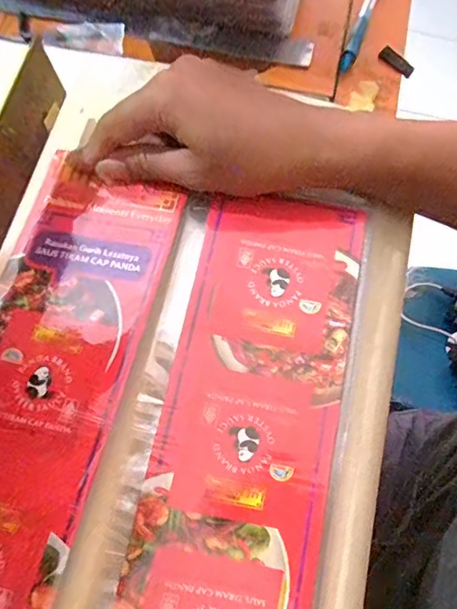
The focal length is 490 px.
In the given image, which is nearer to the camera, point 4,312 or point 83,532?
point 83,532

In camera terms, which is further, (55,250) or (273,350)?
(55,250)

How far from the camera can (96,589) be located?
254 mm

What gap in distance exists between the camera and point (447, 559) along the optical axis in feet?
1.184

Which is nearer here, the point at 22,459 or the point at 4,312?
the point at 22,459

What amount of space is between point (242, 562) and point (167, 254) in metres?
0.196

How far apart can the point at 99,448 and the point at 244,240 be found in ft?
0.524

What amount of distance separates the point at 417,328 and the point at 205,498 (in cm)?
49.9

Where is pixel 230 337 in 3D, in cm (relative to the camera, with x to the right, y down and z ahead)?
(0.1, 2.2, 31.0)

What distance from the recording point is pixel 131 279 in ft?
1.077

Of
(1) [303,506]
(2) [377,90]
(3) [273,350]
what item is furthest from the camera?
(2) [377,90]

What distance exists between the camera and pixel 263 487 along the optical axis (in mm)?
272

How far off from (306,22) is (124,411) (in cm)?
33.5

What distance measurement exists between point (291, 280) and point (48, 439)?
0.178m

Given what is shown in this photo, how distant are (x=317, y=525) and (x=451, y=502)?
0.195 m

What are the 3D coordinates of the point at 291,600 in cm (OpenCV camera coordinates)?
(3.4, 16.0, 24.7)

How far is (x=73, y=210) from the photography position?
361 mm

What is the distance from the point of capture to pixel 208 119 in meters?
0.315

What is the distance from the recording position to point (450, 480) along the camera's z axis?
412 millimetres

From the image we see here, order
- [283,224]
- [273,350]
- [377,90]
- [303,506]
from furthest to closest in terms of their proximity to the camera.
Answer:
[377,90]
[283,224]
[273,350]
[303,506]

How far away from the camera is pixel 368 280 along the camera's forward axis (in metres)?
0.328

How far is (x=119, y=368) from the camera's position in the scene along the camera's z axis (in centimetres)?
30.5

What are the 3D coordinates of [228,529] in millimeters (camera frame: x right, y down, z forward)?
(0, 126, 264)
